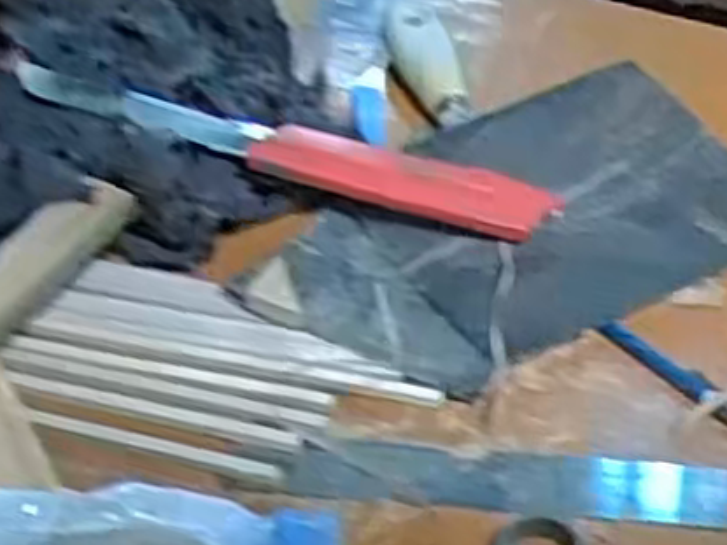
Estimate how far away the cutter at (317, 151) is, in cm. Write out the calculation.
Opposite edges: (14, 69), (558, 213)
Physical span parallel to the image plane: about 24.2 cm
Apparent span = sqrt((558 - 14)^2 + (213 - 69)^2) = 563 px
Focal length: about 1270 px
Depth = focal length * physical span / apparent span = 1270 * 24.2 / 563 = 54.6 cm
